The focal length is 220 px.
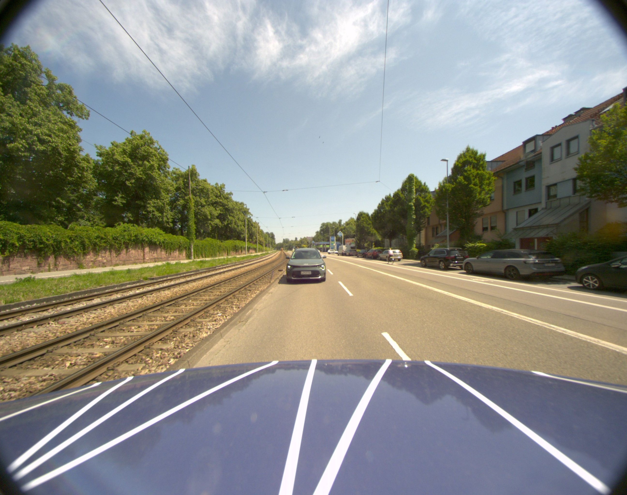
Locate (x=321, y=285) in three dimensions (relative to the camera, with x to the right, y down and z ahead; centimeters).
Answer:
(31, 159, 984)

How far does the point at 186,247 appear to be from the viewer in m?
28.3

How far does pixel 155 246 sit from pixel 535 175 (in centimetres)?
3519

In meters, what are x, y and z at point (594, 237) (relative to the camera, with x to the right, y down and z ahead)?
(14.06, -0.63, 11.06)

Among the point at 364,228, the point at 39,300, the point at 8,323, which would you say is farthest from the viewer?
the point at 364,228

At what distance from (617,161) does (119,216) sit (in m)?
44.9

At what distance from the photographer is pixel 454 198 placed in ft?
67.3

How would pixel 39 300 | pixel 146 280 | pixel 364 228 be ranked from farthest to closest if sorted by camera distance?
pixel 364 228 → pixel 146 280 → pixel 39 300

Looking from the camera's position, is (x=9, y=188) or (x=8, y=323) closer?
(x=8, y=323)

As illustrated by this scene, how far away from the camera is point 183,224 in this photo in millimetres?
35610

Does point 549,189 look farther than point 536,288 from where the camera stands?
Yes

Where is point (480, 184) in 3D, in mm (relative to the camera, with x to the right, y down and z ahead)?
(14835, -5865, 19773)

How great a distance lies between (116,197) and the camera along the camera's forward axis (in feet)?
76.3

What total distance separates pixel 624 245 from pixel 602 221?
4820mm

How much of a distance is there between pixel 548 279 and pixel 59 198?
29.8m

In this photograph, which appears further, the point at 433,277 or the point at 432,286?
the point at 433,277

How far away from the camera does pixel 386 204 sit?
37.9 metres

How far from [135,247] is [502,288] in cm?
2681

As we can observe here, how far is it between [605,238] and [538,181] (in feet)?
31.1

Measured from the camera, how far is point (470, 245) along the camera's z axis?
1910cm

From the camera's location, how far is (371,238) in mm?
48024

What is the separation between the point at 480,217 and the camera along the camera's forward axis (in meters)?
20.3

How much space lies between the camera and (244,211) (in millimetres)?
71147
